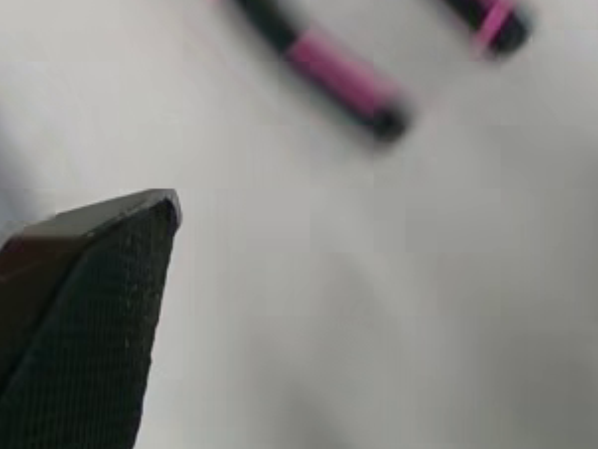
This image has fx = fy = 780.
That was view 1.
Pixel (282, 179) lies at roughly 18 cm from the camera.
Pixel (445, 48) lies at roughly 19 cm from the camera.
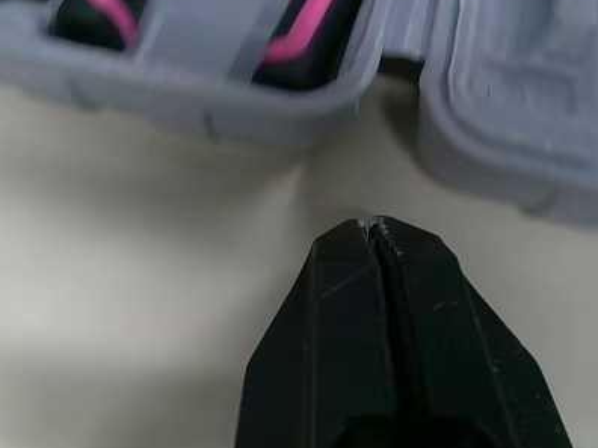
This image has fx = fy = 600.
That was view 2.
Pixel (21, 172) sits 11 cm from the camera.
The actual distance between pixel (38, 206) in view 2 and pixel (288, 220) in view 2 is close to 5 cm.
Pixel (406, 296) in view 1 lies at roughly 17 cm from the camera.
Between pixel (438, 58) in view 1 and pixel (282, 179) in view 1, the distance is 5 cm.
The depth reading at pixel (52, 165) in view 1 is 19 cm.
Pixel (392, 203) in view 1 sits 18 cm from the camera.
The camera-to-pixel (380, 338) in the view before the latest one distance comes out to 16 cm.
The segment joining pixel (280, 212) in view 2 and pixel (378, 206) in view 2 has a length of 2 cm.
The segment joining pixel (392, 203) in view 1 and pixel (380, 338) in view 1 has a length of 3 cm.
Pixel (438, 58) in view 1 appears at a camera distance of 19 cm.
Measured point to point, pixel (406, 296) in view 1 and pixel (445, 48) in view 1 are 7 cm apart.
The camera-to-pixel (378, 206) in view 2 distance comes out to 11 cm.
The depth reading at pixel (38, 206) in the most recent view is 11 cm.
